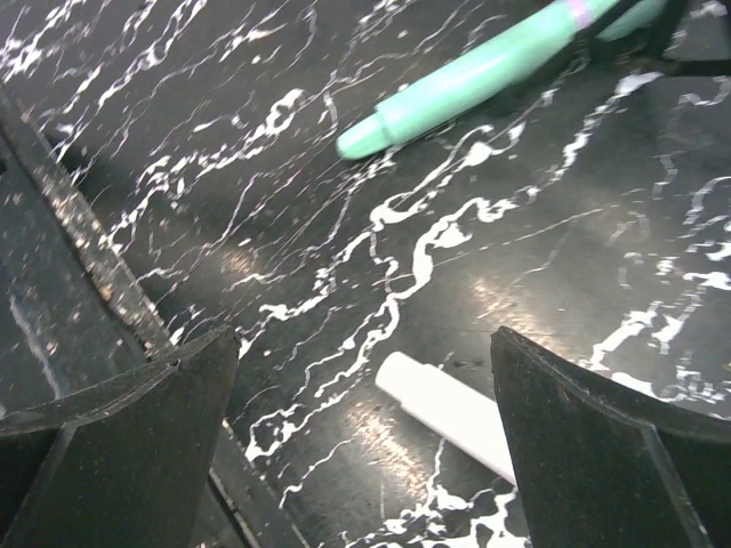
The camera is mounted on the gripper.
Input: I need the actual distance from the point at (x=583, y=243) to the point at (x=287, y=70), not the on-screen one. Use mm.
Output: About 266 millimeters.
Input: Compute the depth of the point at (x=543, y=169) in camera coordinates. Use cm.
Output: Depth: 29.2 centimeters.
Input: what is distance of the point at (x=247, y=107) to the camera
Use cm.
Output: Looks like 36.9 centimeters.
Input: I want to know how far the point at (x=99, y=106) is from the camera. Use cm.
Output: The depth is 41.6 centimeters.
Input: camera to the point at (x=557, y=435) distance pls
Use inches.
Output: 3.8 inches, roughly.
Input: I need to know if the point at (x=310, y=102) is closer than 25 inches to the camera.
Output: Yes
